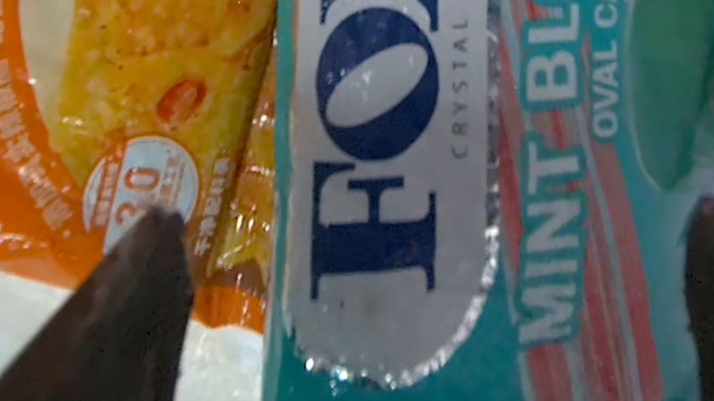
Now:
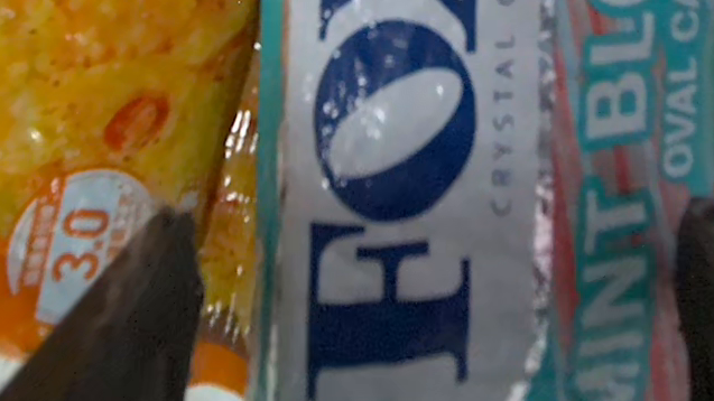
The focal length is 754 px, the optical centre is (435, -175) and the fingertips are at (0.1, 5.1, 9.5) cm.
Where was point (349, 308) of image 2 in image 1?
[342, 227]
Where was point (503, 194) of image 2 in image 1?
[461, 142]
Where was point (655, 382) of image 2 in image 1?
[589, 303]
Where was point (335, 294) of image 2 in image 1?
[332, 216]
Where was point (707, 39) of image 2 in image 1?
[625, 26]
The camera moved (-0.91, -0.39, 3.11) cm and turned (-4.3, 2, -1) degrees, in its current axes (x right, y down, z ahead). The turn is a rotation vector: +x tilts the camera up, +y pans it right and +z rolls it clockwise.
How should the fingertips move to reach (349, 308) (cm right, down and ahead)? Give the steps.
In image 1: (342, 227)
Lens distortion: small
Corrected for the turn = (342, 227) rotated by (4.3, -2, 1) degrees = (313, 157)
Disparity in y = 157 - 308 = -151 px
Pixels from centre = 157 - (-175) = 332 px
Depth = (focal length × move down - pixels from centre × move ahead) / disparity = (754 × (-0.39) - 332 × 3.11) / (-151) = (-294.06 - 1032.52) / (-151) = -1326.58 / (-151) = 8.8 cm
Right of the camera ≈ -1.0 cm
Down from the camera ≈ 5.2 cm
Offset = (right, down, depth) - fingertips = (-1.0, 5.2, 8.8) - (0.1, 5.1, 9.5) = (-1.1, 0.1, -0.7) cm
Between the fingers? yes
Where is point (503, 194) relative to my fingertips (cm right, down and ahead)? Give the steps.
In image 1: (461, 142)
Lens distortion: small
Corrected for the turn = (461, 142) rotated by (4.3, -2, 1) degrees = (429, 77)
Disparity in y = 77 - 194 = -117 px
Pixels from centre = 77 - (-175) = 252 px
Depth = (focal length × move down - pixels from centre × move ahead) / disparity = (754 × (-0.39) - 252 × 3.11) / (-117) = (-294.06 - 783.72) / (-117) = -1077.78 / (-117) = 9.2 cm
Right of the camera ≈ 0.8 cm
Down from the camera ≈ 4.2 cm
Offset = (right, down, depth) - fingertips = (0.8, 4.2, 9.2) - (0.1, 5.1, 9.5) = (0.7, -0.9, -0.3) cm
Between the fingers? yes
